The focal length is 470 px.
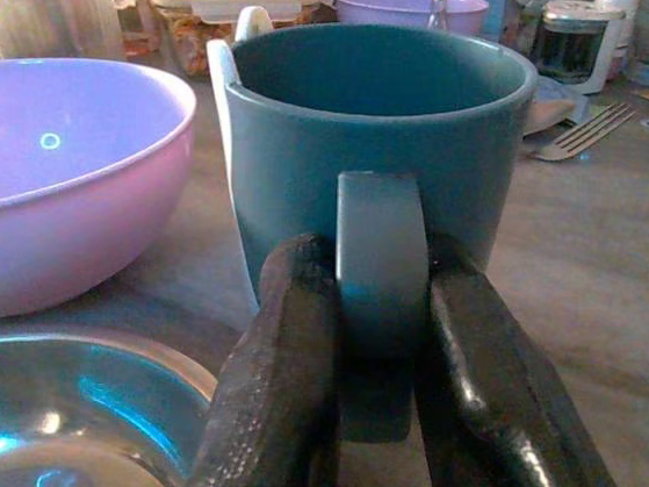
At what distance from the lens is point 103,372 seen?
0.480 ft

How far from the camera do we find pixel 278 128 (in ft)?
0.29

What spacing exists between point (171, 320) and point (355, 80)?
0.405 ft

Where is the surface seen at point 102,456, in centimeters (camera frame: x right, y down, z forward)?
(-6.5, 6.3, 14.3)

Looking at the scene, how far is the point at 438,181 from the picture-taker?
9.1 centimetres

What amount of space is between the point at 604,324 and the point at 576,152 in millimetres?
193

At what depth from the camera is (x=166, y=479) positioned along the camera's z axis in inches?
5.36

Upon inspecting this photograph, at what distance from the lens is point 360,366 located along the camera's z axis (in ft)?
0.25

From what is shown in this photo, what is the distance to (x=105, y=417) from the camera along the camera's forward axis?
14.6 centimetres

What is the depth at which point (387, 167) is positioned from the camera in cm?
8.6

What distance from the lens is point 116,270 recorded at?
7.62 inches

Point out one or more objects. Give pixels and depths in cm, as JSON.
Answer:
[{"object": "blue mug", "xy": [375, 152], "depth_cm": 8.4}]

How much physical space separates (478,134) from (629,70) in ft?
1.83

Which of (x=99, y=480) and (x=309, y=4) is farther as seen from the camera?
(x=309, y=4)

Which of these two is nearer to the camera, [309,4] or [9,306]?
[9,306]

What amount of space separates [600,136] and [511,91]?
31.2cm

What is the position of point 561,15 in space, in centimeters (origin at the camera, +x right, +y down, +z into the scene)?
(23.8, -22.9, 45.5)
